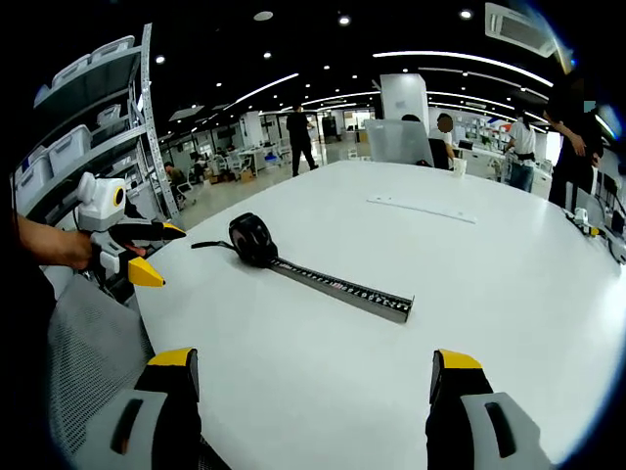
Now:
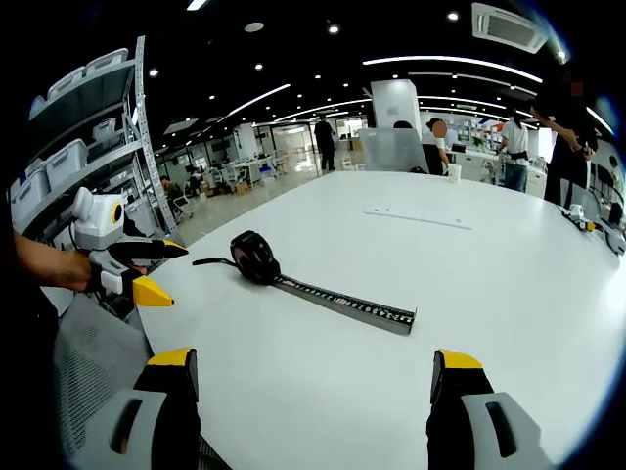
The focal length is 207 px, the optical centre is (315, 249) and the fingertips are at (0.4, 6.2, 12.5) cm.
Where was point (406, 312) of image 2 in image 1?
[403, 299]
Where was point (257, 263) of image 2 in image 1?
[255, 245]
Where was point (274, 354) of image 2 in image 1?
[267, 337]
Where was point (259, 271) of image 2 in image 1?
[256, 253]
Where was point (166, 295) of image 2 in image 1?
[158, 275]
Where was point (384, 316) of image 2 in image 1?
[381, 303]
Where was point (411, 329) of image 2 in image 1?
[407, 317]
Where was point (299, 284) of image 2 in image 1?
[296, 267]
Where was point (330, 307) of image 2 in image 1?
[326, 292]
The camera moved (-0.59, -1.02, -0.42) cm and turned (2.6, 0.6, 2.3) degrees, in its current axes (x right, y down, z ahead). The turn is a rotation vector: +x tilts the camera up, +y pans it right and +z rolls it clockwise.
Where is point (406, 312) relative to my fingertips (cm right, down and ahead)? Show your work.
Same point in image 1: (403, 299)
Lens distortion: small
Corrected for the turn = (403, 299) rotated by (-2.6, -0.6, -2.3) degrees = (404, 305)
Disparity in y = 305 - 312 = -7 px, too small to triangulate
Depth by eye ≈ 22.7 cm
Right of the camera ≈ 11.1 cm
Down from the camera ≈ 7.6 cm
Offset = (right, down, depth) - fingertips = (11.1, 7.6, 22.7) - (0.4, 6.2, 12.5) = (10.7, 1.4, 10.2) cm
Between the fingers? no
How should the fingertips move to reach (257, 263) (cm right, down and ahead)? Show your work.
Same point in image 1: (255, 245)
Lens distortion: small
Corrected for the turn = (255, 245) rotated by (-2.6, -0.6, -2.3) degrees = (253, 257)
Disparity in y = 257 - 263 = -6 px, too small to triangulate
Depth by eye ≈ 33.0 cm
Right of the camera ≈ -9.5 cm
Down from the camera ≈ 2.3 cm
Offset = (right, down, depth) - fingertips = (-9.5, 2.3, 33.0) - (0.4, 6.2, 12.5) = (-9.9, -3.9, 20.5) cm
Between the fingers? no
